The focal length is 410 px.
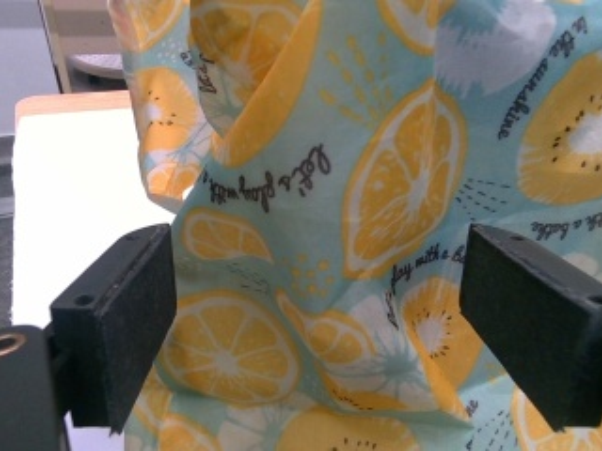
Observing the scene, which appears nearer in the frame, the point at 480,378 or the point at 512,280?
the point at 512,280

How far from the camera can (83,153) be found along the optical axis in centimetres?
36.3

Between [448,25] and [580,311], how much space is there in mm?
66

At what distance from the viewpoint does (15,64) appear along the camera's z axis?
1183mm

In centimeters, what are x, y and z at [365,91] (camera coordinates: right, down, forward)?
(1.3, -2.7, 8.3)

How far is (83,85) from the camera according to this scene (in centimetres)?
177.0

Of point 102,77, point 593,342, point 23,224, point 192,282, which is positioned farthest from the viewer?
point 102,77

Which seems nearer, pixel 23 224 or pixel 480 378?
pixel 480 378

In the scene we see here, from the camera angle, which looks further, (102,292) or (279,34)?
(279,34)

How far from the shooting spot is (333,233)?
0.315 feet

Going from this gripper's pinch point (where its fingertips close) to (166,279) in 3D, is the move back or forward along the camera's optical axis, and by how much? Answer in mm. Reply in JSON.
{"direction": "back", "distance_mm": 21}

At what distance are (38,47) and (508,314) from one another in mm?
1495

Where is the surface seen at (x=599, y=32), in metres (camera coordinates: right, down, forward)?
(0.078, -0.050, 0.111)

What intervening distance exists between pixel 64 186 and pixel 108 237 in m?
0.076

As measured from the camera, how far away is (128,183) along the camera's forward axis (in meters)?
0.338

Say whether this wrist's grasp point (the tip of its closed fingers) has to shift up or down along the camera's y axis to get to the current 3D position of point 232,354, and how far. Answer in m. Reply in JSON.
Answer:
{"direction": "down", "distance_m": 0.034}

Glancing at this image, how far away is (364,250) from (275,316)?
0.127ft

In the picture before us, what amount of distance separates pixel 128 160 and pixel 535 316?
35.8cm

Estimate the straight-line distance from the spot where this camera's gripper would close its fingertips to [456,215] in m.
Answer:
0.045

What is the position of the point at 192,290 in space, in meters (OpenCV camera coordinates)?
(-0.033, 0.020, 0.123)

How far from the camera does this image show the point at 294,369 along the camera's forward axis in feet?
0.426

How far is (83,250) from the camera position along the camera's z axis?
273 millimetres

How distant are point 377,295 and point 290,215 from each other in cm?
3.4

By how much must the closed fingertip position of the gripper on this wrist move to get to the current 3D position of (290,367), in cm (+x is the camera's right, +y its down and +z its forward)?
(-0.6, 3.8, 1.6)

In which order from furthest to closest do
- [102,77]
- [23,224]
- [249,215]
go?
[102,77]
[23,224]
[249,215]

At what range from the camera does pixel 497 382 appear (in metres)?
0.150

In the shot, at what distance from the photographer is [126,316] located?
0.240 feet
